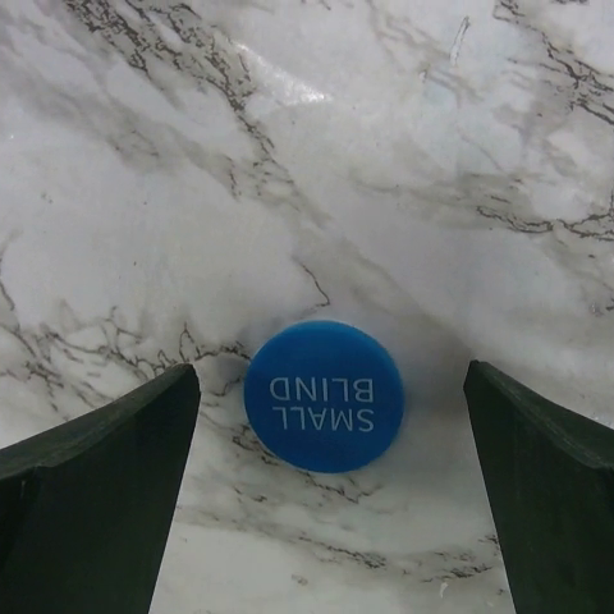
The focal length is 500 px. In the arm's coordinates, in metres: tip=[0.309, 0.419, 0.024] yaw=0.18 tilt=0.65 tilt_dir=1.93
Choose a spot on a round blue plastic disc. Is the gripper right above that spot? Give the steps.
Round blue plastic disc: pixel (321, 384)
Spot straight below the gripper: (333, 373)
Offset right in the picture: about -0.004 m
Offset up in the picture: about -0.004 m
Picture right, in the arm's axes = (cos(yaw), sin(yaw)) = (cos(0.18), sin(0.18)) = (0.984, 0.179)
Picture up, in the arm's axes = (-sin(yaw), cos(yaw)) = (-0.179, 0.984)
Move = offset right * picture right + offset up * picture up = -0.004 * (0.984, 0.179) + (-0.004) * (-0.179, 0.984) = (-0.003, -0.005) m
Target = tip + move = (0.309, 0.419) + (-0.003, -0.005) = (0.306, 0.414) m
Distance to move = sqrt((-0.003)^2 + (-0.005)^2) = 0.006 m
Lined up (within 0.02 m)? 0.006 < 0.02, so yes
